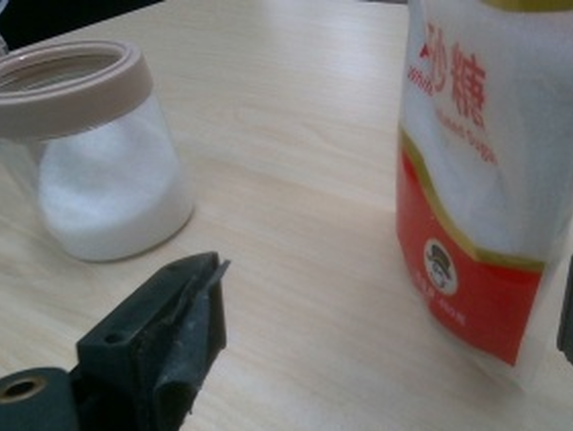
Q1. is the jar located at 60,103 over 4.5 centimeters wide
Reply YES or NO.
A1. YES

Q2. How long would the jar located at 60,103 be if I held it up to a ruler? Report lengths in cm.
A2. 11.4 centimeters

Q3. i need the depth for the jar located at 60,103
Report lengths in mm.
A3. 181 millimeters

